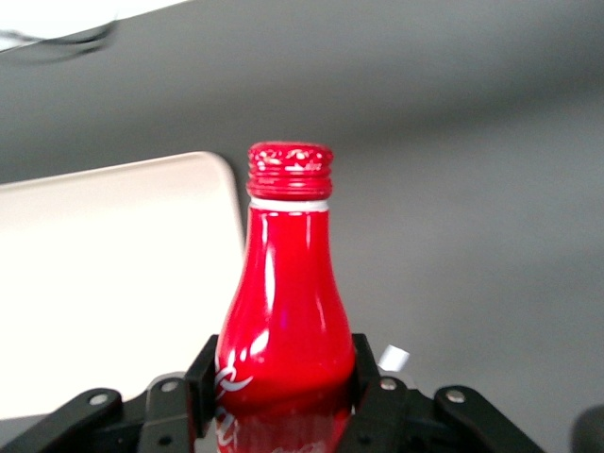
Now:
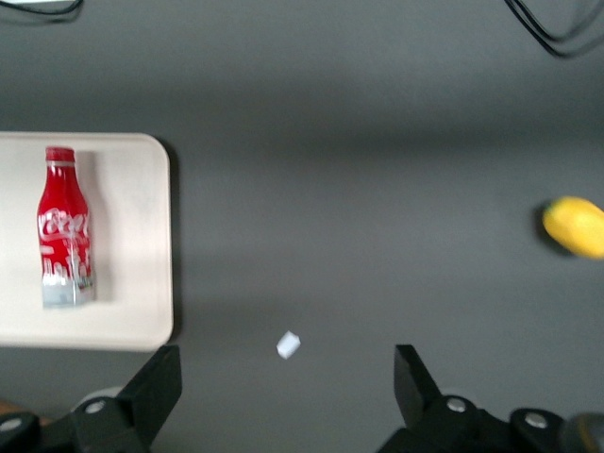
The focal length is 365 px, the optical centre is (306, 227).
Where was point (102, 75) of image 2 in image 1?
[146, 96]
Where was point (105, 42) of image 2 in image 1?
[145, 61]
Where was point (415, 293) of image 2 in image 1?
[534, 279]
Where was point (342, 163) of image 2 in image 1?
[425, 146]
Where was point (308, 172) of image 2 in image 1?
[388, 162]
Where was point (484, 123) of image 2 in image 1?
[581, 71]
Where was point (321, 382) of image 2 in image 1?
hidden
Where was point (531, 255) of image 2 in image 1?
out of view
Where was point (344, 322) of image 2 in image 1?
[457, 325]
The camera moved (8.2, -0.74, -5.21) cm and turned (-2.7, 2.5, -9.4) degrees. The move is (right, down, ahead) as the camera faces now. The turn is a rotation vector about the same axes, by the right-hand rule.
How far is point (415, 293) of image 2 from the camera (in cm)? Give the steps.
In image 1: (534, 279)
Lens distortion: small
With the camera's turn undone = (534, 279) rotated by (2.7, -2.5, 9.4) degrees = (501, 295)
Disparity in x = 501 - 415 = 86 px
Pixels from centre = 501 - 306 = 195 px
Depth = (focal length · move right - pixels from centre · move ahead) / disparity = (365 · 8.2 - 195 · (-5.21)) / 86 = (2993 - (-1015.95)) / 86 = 4008.95 / 86 = 46.6 cm
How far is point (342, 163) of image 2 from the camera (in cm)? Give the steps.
In image 1: (425, 146)
Lens distortion: small
With the camera's turn undone = (425, 146) rotated by (2.7, -2.5, 9.4) degrees = (422, 148)
Disparity in x = 422 - 342 = 80 px
Pixels from centre = 422 - 306 = 116 px
Depth = (focal length · move right - pixels from centre · move ahead) / disparity = (365 · 8.2 - 116 · (-5.21)) / 80 = (2993 - (-604.36)) / 80 = 3597.36 / 80 = 45.0 cm
